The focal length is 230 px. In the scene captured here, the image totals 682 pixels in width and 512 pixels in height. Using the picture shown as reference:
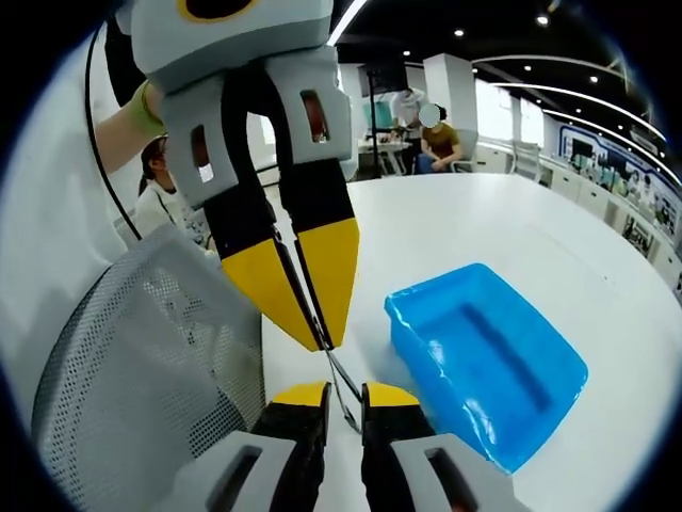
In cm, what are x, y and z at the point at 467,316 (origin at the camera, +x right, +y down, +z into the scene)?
(13.3, 4.6, 21.4)

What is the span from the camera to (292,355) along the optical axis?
208 mm

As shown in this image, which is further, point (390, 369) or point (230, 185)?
point (390, 369)

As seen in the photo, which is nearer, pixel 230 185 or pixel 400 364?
pixel 230 185

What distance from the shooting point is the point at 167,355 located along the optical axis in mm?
143

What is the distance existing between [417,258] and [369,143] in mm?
2072

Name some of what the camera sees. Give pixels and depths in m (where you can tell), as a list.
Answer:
- thin metal tweezers (344,373)
- container (490,364): 0.165 m

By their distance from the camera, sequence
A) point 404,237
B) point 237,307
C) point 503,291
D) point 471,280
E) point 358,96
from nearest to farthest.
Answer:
point 503,291 → point 471,280 → point 237,307 → point 404,237 → point 358,96

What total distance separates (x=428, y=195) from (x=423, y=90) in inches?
183.57

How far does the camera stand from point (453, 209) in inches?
18.01

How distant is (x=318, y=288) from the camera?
0.249ft

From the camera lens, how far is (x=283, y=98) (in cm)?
5.9

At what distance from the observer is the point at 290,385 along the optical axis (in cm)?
18.1

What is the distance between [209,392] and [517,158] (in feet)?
10.65

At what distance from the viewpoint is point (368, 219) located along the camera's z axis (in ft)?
1.45

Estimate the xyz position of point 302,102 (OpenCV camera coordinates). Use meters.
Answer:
(-0.015, -0.059, 0.060)

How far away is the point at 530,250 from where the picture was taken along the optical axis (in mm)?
303

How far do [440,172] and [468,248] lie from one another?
1.83 m
